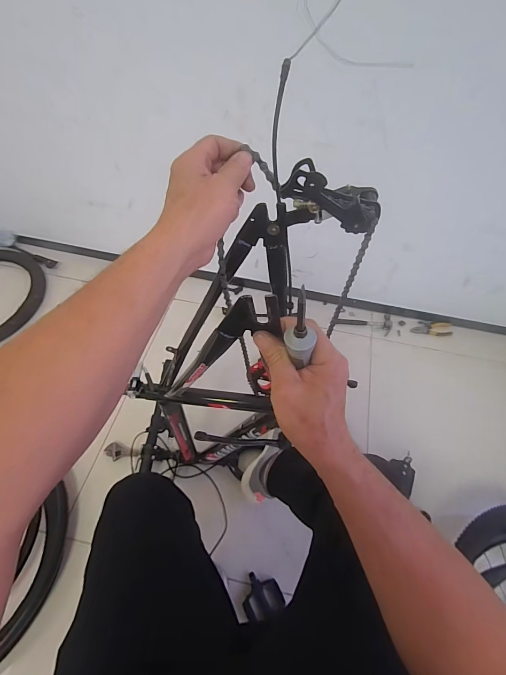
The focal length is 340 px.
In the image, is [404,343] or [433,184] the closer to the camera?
[433,184]

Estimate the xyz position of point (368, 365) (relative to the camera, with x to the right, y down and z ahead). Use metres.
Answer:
(0.430, 0.091, 1.225)

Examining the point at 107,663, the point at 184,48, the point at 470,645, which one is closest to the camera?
the point at 470,645

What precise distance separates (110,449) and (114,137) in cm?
95.4

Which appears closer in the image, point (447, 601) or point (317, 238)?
point (447, 601)

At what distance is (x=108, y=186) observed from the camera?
120.6 cm

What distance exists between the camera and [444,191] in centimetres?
96.3

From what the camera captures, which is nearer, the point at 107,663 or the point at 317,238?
the point at 107,663

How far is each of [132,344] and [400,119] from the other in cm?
97.6

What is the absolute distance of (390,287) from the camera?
119.2 cm

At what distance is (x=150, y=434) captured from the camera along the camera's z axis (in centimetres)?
102.2

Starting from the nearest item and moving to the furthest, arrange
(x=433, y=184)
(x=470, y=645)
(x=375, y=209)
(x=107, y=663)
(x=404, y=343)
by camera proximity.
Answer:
1. (x=470, y=645)
2. (x=375, y=209)
3. (x=107, y=663)
4. (x=433, y=184)
5. (x=404, y=343)

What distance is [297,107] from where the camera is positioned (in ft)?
2.731

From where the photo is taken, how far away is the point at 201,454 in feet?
3.403

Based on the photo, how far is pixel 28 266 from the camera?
147.2 centimetres

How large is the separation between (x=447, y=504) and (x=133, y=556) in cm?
88.5

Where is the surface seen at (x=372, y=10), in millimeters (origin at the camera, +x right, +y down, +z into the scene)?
(288, -782, 707)

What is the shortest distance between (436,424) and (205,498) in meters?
0.748

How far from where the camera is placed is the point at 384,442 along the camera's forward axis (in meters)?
1.082

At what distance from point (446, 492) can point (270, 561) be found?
1.791 ft

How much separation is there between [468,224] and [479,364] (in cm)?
55.6

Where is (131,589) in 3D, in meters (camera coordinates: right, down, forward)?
(-0.166, 0.349, 0.540)

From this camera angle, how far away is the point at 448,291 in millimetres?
1141
